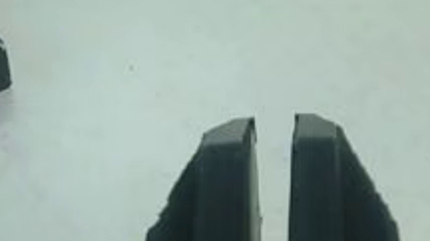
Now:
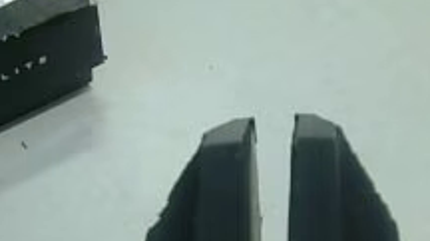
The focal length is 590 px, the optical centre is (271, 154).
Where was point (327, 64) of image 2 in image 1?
[248, 62]
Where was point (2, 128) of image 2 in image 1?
out of view
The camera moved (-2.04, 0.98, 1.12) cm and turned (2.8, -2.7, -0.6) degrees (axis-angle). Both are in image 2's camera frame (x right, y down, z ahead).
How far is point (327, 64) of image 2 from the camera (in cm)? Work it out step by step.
Same point in image 1: (248, 62)
Lens distortion: small
With the camera's turn undone = (248, 62) rotated by (-2.8, 2.7, 0.6) degrees = (277, 91)
Parallax in x = 277 − 327 = -50 px
Pixels from centre = 277 − 271 = 6 px
Depth = (focal length × move right − pixels from centre × move ahead) / parallax = (590 × (-2.04) − 6 × 1.12) / (-50) = (-1203.6 − 6.72) / (-50) = -1210.32 / (-50) = 24.2 cm
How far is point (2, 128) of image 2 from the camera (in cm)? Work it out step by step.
Same point in image 1: out of view, so can't triangulate
Depth by eye ≈ 19.3 cm
